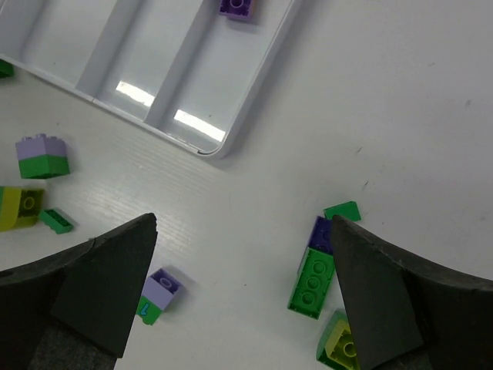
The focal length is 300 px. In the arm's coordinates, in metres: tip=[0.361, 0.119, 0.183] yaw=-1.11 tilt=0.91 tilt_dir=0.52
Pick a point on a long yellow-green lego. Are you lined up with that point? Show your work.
Long yellow-green lego: pixel (21, 203)
Where the gripper would land if lowered straight down: (261, 206)
Offset right in the picture ≈ -0.251 m
Offset up in the picture ≈ 0.003 m
Picture right, in the arm's axes = (cos(yaw), sin(yaw)) = (cos(-1.11), sin(-1.11)) = (0.445, -0.896)
Picture up, in the arm's axes = (-sin(yaw), cos(yaw)) = (0.896, 0.445)
Move = offset right * picture right + offset up * picture up = -0.251 * (0.445, -0.896) + 0.003 * (0.896, 0.445) = (-0.109, 0.226) m
Goal = tip + move = (0.361, 0.119) + (-0.109, 0.226) = (0.252, 0.345) m
Distance to move = sqrt((-0.109)^2 + 0.226^2) = 0.251 m
Lined up (within 0.02 m)? 0.251 >= 0.02, so no
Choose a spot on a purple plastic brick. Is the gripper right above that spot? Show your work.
Purple plastic brick: pixel (40, 146)
Where the gripper would land if lowered straight down: (261, 206)
Offset right in the picture ≈ -0.226 m
Offset up in the picture ≈ 0.063 m
Picture right, in the arm's axes = (cos(yaw), sin(yaw)) = (cos(-1.11), sin(-1.11)) = (0.445, -0.896)
Picture up, in the arm's axes = (-sin(yaw), cos(yaw)) = (0.896, 0.445)
Move = offset right * picture right + offset up * picture up = -0.226 * (0.445, -0.896) + 0.063 * (0.896, 0.445) = (-0.044, 0.231) m
Goal = tip + move = (0.361, 0.119) + (-0.044, 0.231) = (0.317, 0.350) m
Distance to move = sqrt((-0.044)^2 + 0.231^2) = 0.235 m
Lined up (within 0.02 m)? 0.235 >= 0.02, so no
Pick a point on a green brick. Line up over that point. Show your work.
Green brick: pixel (310, 289)
Where the gripper would land if lowered straight down: (261, 206)
Offset right in the picture ≈ 0.048 m
Offset up in the picture ≈ -0.079 m
Picture right, in the arm's axes = (cos(yaw), sin(yaw)) = (cos(-1.11), sin(-1.11)) = (0.445, -0.896)
Picture up, in the arm's axes = (-sin(yaw), cos(yaw)) = (0.896, 0.445)
Move = offset right * picture right + offset up * picture up = 0.048 * (0.445, -0.896) + (-0.079) * (0.896, 0.445) = (-0.049, -0.078) m
Goal = tip + move = (0.361, 0.119) + (-0.049, -0.078) = (0.312, 0.041) m
Distance to move = sqrt((-0.049)^2 + (-0.078)^2) = 0.092 m
Lined up to begin with (within 0.02 m)? 0.092 >= 0.02, so no
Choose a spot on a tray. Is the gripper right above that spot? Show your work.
Tray: pixel (175, 67)
Where the gripper would land if lowered straight down: (261, 206)
Offset right in the picture ≈ -0.086 m
Offset up in the picture ≈ 0.141 m
Picture right, in the arm's axes = (cos(yaw), sin(yaw)) = (cos(-1.11), sin(-1.11)) = (0.445, -0.896)
Picture up, in the arm's axes = (-sin(yaw), cos(yaw)) = (0.896, 0.445)
Move = offset right * picture right + offset up * picture up = -0.086 * (0.445, -0.896) + 0.141 * (0.896, 0.445) = (0.088, 0.140) m
Goal = tip + move = (0.361, 0.119) + (0.088, 0.140) = (0.449, 0.259) m
Distance to move = sqrt(0.088^2 + 0.140^2) = 0.165 m
Lined up (within 0.02 m)? 0.165 >= 0.02, so no
